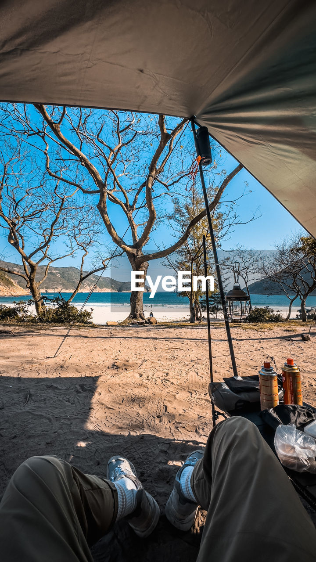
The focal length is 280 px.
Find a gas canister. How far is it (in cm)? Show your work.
Pixel: (268, 387)
Edges: (266, 361), (269, 407)
Apparent span = √((269 - 266)² + (407 - 361)²) = 46 px
True span ≈ 19.0 cm
Distance from the camera = focal length × true span / apparent span = 280 × 19.0 / 46 = 115.7 cm
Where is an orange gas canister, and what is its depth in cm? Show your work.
Pixel: (292, 383)
Edges: (289, 358), (294, 403)
Apparent span = √((294 - 289)² + (403 - 358)²) = 45 px
True span ≈ 18.9 cm
Distance from the camera = focal length × true span / apparent span = 280 × 18.9 / 45 = 117.6 cm
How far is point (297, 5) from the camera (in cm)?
103.4
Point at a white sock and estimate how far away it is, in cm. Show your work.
Pixel: (125, 497)
Edges: (124, 516), (126, 477)
Apparent span = √((126 - 124)² + (516 - 477)²) = 39 px
True span ≈ 13.9 cm
Distance from the camera = focal length × true span / apparent span = 280 × 13.9 / 39 = 99.8 cm
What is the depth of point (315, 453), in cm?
86.6
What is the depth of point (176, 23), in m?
1.140
